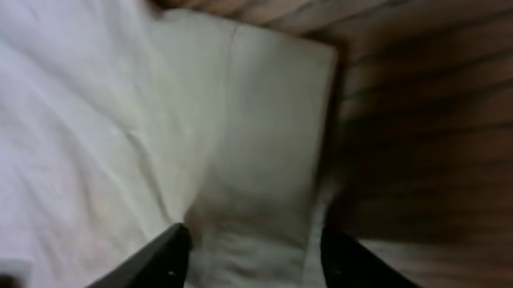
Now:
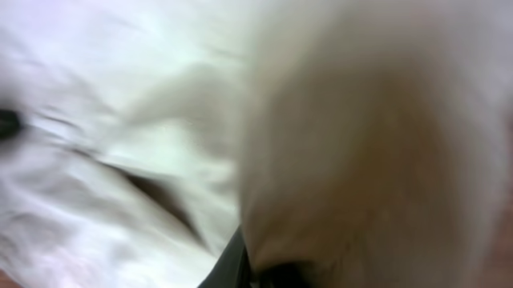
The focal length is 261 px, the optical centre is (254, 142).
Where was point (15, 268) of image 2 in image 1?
out of view
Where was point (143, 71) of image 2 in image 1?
out of view
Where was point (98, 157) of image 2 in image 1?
out of view
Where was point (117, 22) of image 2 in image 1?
out of view
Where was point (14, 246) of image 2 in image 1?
out of view
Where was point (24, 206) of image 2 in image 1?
out of view
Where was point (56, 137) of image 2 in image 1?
out of view
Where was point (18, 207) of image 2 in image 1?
out of view
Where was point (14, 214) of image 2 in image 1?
out of view
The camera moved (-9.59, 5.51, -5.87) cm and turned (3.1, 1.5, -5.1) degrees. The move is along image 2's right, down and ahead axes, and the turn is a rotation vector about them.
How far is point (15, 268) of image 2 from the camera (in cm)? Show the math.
In image 1: out of view, so can't triangulate
Depth by eye ≈ 37.9 cm
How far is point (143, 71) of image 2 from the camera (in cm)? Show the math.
In image 1: out of view, so can't triangulate
Depth by eye ≈ 22.6 cm
